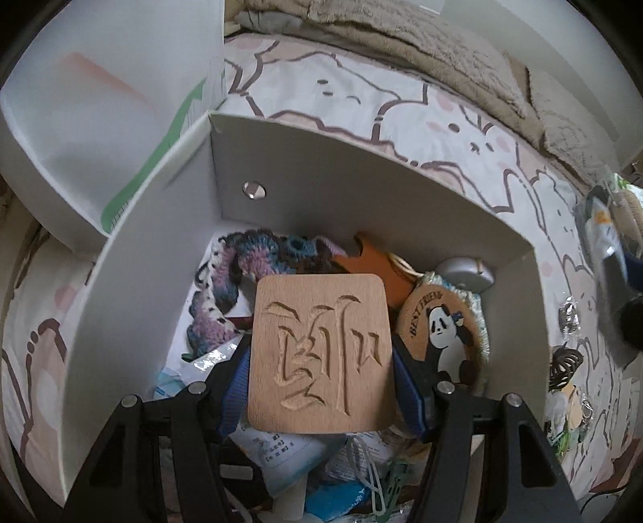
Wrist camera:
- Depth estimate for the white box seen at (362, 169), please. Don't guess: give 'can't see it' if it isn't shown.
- Around 5.5 inches
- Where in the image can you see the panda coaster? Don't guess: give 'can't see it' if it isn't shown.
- (442, 326)
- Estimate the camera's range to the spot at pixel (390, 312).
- Around 6.6 inches
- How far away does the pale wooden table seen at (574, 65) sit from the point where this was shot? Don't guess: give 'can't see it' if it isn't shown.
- can't see it
